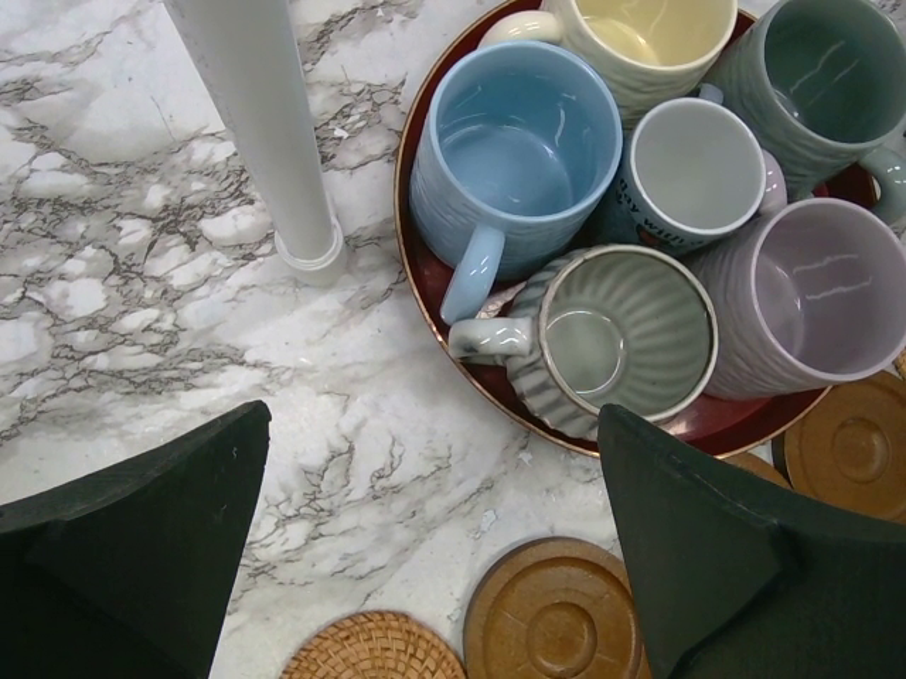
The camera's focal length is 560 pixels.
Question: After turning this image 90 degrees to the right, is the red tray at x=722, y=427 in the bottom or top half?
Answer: Bottom.

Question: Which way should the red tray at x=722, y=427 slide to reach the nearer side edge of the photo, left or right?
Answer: Right.

